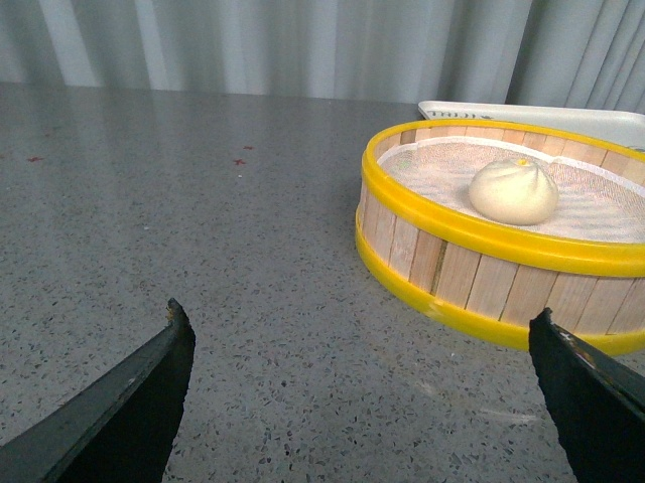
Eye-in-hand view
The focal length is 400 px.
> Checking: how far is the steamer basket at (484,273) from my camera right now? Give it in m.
0.201 meters.
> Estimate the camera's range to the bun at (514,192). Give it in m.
0.263 meters.
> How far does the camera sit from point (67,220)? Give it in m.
0.309 meters.
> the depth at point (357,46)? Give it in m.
0.674 meters.
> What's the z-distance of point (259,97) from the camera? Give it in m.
0.709 meters.
